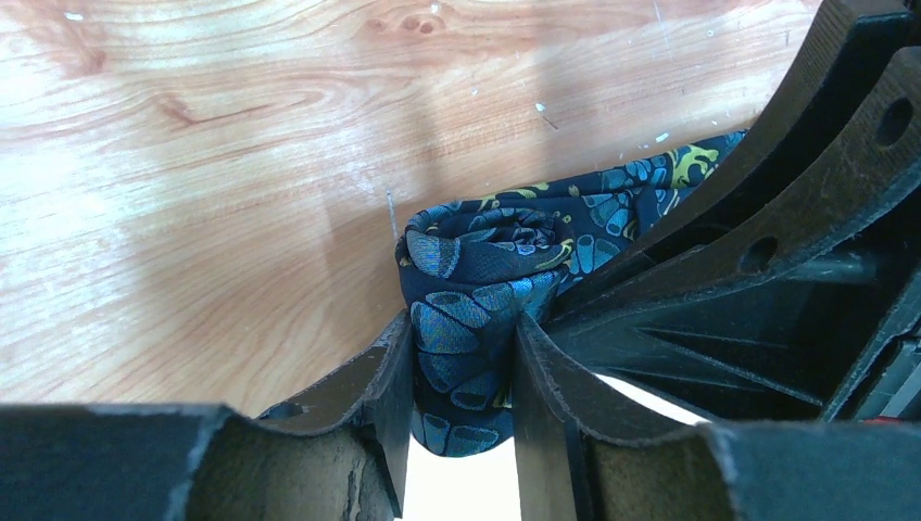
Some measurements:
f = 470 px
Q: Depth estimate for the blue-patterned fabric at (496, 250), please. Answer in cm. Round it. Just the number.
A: 13
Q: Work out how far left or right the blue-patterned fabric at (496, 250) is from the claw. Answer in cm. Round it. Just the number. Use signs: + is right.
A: 1
